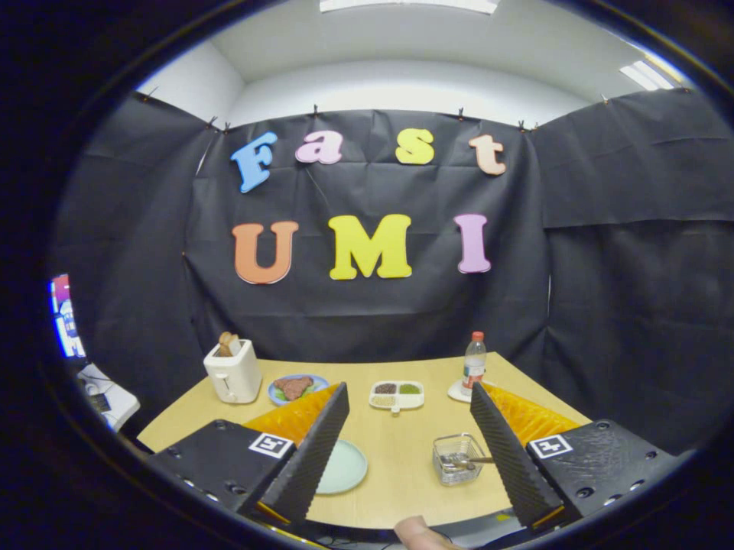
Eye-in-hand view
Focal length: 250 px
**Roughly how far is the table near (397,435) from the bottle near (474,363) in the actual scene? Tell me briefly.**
The distance separating the table near (397,435) and the bottle near (474,363) is roughly 305mm.

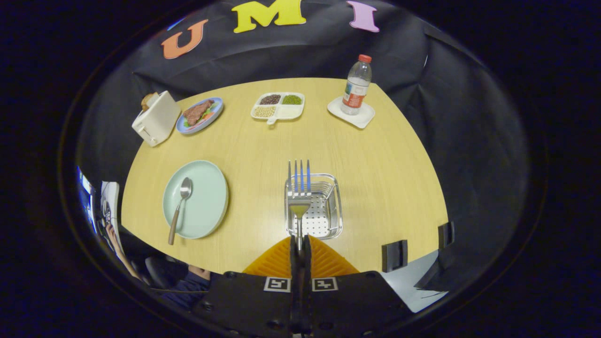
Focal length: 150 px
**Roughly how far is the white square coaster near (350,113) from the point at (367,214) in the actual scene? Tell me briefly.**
The distance separating the white square coaster near (350,113) and the point at (367,214) is roughly 325mm.

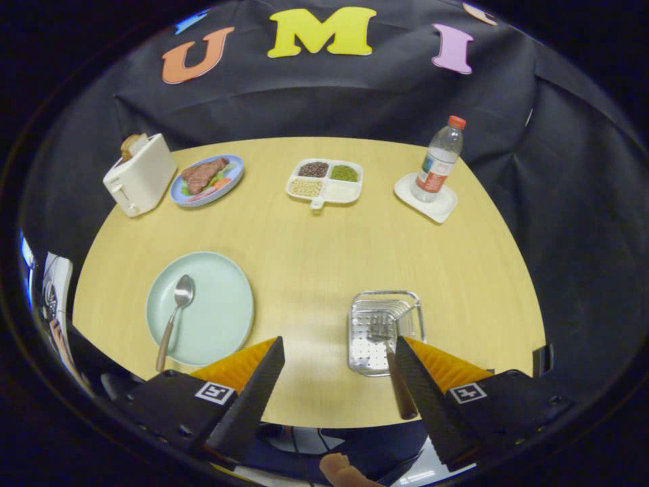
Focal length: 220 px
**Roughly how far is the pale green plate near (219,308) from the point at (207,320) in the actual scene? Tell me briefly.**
The distance separating the pale green plate near (219,308) and the point at (207,320) is roughly 32mm.

